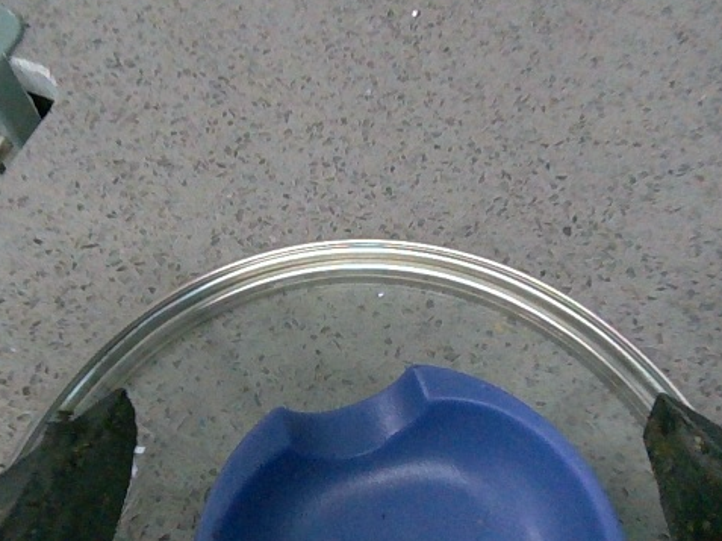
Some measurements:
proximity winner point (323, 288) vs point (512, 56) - point (323, 288)
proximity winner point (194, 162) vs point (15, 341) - point (15, 341)
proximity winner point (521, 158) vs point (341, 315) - point (341, 315)
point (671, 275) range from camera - 174 millimeters
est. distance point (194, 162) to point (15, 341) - 73 millimeters
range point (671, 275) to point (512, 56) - 96 millimeters
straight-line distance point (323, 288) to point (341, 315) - 10 millimeters
